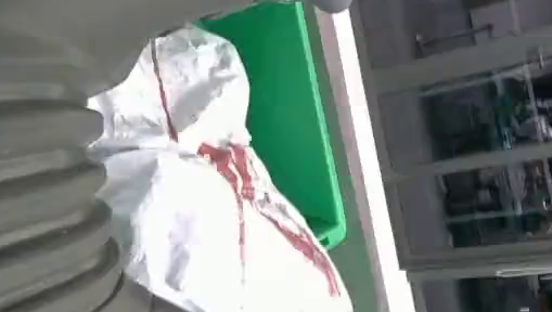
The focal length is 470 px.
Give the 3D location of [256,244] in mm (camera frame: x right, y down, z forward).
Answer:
(-9, 45, 242)

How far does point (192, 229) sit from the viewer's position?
21.8 cm

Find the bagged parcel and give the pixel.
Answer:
(207, 207)

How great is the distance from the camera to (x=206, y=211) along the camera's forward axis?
22.8 centimetres

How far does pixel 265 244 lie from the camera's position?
9.81 inches

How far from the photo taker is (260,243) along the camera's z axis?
0.808ft

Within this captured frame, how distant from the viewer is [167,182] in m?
0.221

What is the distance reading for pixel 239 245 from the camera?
0.760 ft

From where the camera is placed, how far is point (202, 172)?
0.793ft

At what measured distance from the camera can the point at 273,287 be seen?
9.55 inches
